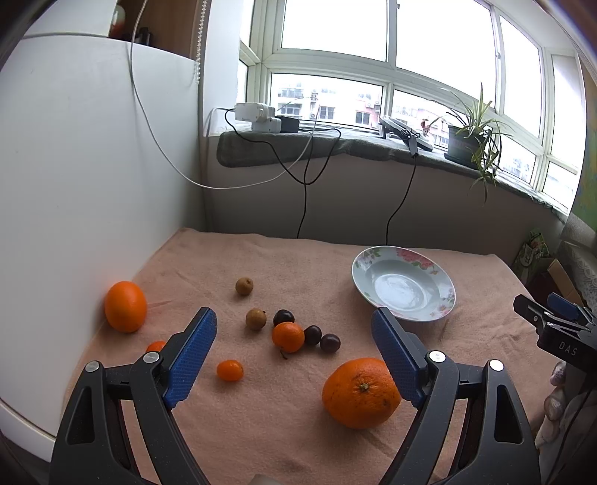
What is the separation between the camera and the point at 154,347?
0.624 ft

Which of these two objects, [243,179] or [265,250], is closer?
[265,250]

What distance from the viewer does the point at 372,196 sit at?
1.767 ft

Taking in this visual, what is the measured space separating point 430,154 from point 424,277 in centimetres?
43.0

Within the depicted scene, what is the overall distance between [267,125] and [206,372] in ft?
1.724

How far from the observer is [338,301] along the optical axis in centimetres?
32.1

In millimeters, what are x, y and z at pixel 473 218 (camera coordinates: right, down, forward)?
(561, -93, 552)

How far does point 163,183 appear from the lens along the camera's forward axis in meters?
0.377

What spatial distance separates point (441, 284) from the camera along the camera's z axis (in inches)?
12.80

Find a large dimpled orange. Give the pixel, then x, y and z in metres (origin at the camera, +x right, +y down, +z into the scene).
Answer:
(360,393), at (0.054, 0.119, 0.156)

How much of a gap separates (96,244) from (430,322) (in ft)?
1.572

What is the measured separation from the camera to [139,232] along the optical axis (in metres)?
0.319

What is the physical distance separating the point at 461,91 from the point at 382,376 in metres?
1.600

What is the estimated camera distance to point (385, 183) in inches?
20.51

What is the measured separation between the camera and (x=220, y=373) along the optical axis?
199 millimetres

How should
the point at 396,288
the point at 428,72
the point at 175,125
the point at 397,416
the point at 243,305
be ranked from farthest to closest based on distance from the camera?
the point at 428,72, the point at 175,125, the point at 396,288, the point at 243,305, the point at 397,416

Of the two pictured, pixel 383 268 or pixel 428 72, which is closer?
pixel 383 268

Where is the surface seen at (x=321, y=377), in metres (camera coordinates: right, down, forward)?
(0.029, 0.139, 0.218)
